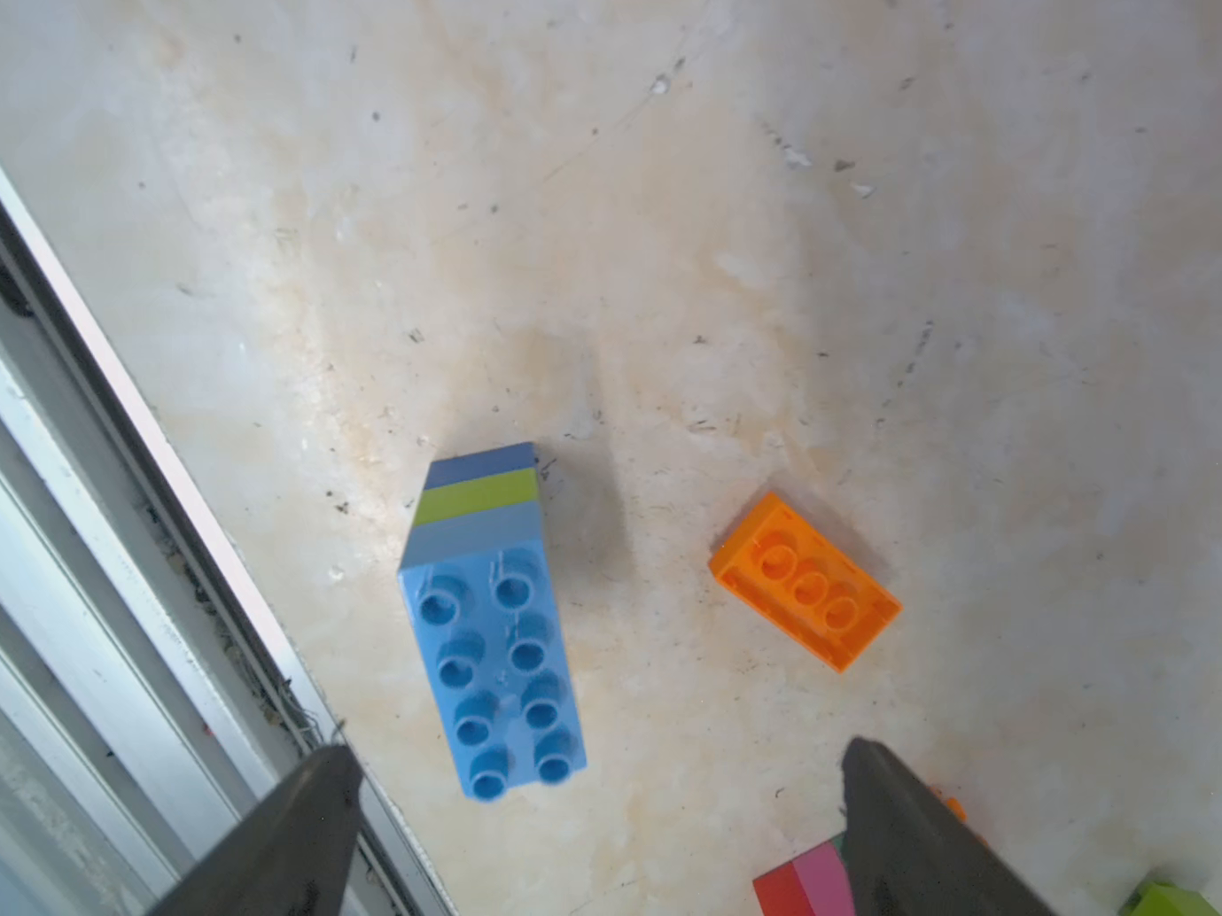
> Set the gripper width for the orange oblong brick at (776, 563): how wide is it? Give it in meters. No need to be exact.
0.03 meters
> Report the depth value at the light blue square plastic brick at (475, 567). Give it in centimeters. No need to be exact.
13 centimeters
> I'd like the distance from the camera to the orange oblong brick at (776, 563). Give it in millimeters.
200 millimeters
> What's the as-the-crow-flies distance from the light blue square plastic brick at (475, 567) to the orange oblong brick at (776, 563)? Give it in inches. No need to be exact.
4 inches
